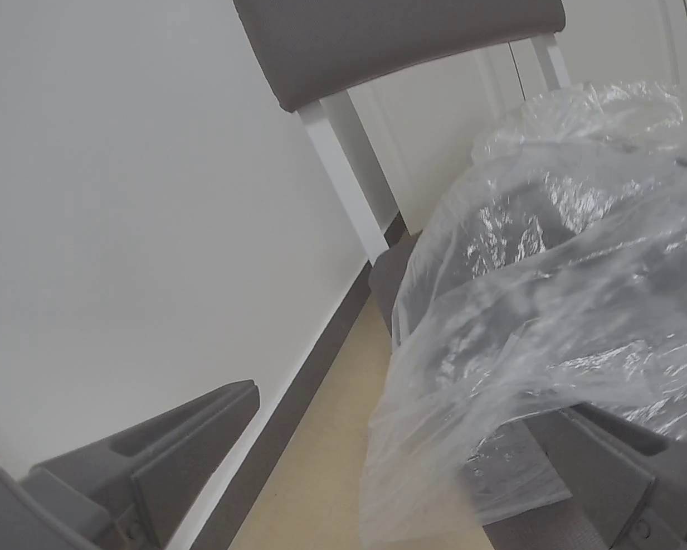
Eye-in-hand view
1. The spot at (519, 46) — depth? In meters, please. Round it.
0.40
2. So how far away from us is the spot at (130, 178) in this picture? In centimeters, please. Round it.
47
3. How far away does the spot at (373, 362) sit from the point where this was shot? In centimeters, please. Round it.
79
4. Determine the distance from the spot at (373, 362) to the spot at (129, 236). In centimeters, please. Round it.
64
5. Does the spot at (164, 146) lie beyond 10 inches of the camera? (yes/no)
Yes
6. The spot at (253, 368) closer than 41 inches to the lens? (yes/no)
Yes
